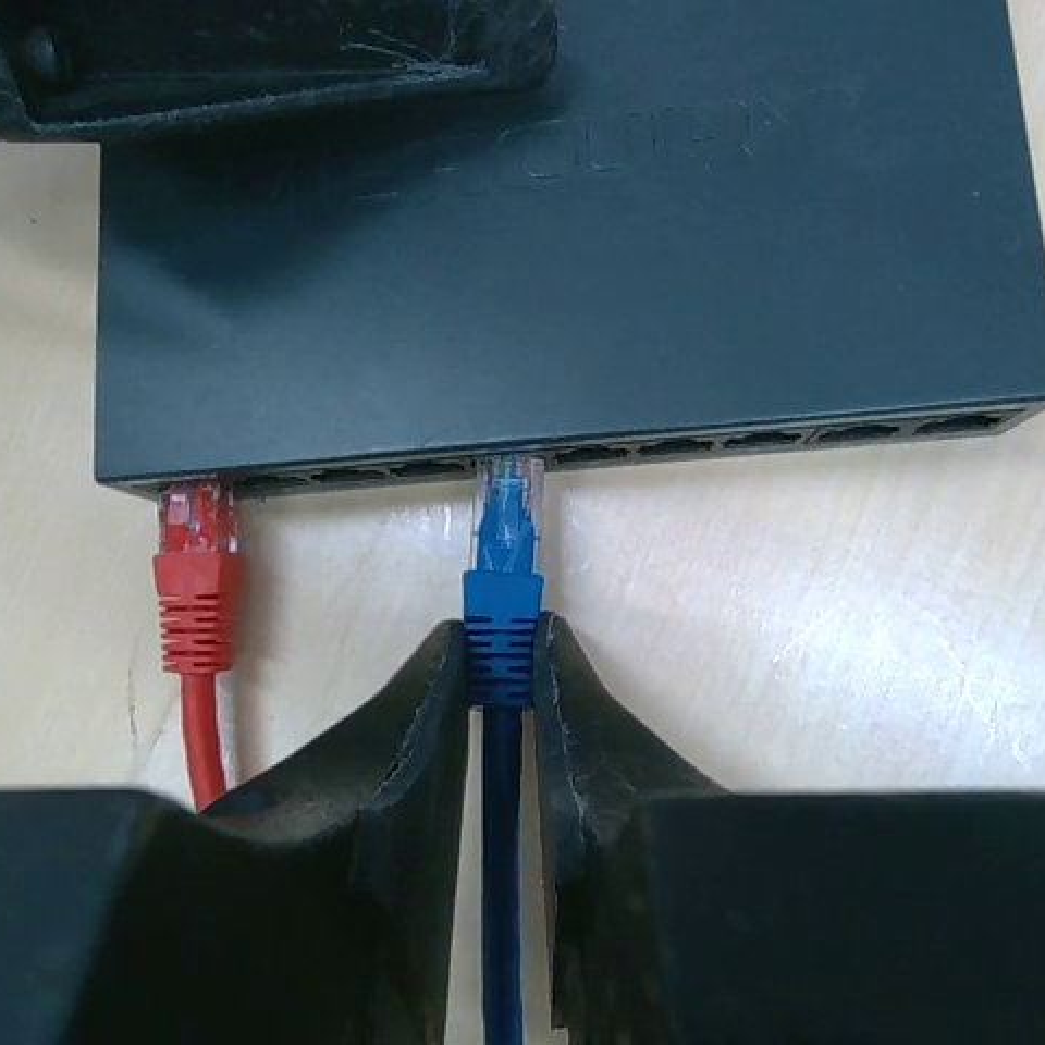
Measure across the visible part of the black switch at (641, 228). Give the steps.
Real span ≈ 15.8 cm
Endpoints: (99, 274), (1036, 195)
Span in pixels = √((1036 − 99)² + (274 − 195)²) = 940 px
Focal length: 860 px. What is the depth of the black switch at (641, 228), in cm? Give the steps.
Depth = focal length × real span / span in pixels = 860 × 15.8 / 940 = 14.5 cm
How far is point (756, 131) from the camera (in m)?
0.14
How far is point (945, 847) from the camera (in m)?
0.03
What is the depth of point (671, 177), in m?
0.14
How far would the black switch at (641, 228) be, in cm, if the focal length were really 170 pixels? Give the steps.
Depth = focal length × real span / span in pixels = 170 × 15.8 / 940 = 2.9 cm
